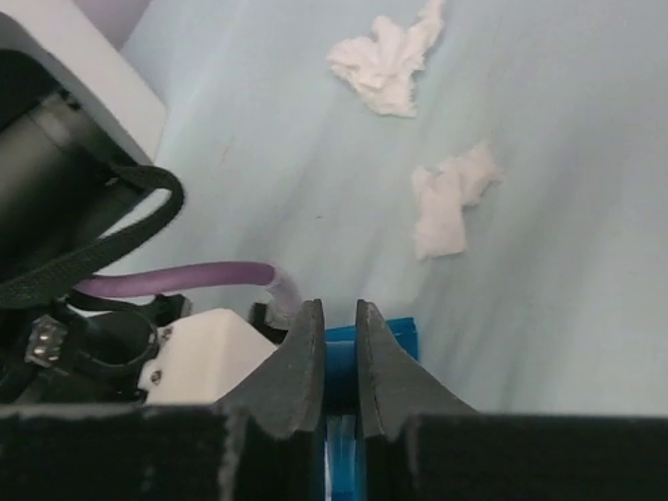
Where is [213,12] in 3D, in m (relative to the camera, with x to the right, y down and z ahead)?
(-0.121, -0.239, 0.532)

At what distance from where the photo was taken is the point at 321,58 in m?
0.417

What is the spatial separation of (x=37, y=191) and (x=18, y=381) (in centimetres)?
7.2

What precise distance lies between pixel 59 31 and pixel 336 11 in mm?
212

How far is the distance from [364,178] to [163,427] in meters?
0.315

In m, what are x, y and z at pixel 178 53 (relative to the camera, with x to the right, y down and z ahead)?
(-0.156, -0.198, 0.533)

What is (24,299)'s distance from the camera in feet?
0.514

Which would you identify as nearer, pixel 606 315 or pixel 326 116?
pixel 606 315

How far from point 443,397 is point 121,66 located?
0.454 metres

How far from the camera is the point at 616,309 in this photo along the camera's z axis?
9.30 inches

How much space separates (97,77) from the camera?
0.422m

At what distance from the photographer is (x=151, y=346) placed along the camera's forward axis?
212 mm

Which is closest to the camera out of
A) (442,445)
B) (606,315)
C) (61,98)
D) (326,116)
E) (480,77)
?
(442,445)

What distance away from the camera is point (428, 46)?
345 mm

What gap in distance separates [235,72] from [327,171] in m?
0.171

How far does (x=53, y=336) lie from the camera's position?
7.31 inches

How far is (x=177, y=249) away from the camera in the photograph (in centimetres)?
40.6

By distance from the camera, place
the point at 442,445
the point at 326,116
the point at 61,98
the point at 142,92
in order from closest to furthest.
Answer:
the point at 442,445 → the point at 61,98 → the point at 326,116 → the point at 142,92

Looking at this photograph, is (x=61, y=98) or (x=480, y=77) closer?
(x=61, y=98)

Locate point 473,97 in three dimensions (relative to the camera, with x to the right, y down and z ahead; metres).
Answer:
(0.087, -0.095, 0.327)

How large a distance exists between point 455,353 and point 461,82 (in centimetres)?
17.7

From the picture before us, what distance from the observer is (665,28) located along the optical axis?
28.2 cm

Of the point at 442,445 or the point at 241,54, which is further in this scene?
the point at 241,54
